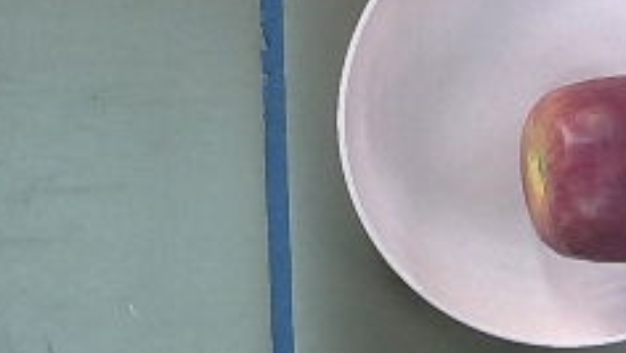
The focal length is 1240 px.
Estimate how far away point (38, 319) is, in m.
0.551
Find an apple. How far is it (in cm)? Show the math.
Pixel: (616, 149)
Edge pixels: (620, 75), (620, 261)
Size in pixels = 261 − 75 = 186 px
Real size ≈ 7.2 cm
Depth = focal length × real size / size in pixels = 1240 × 7.2 / 186 = 48.0 cm
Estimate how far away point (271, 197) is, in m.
0.542
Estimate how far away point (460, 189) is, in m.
0.535
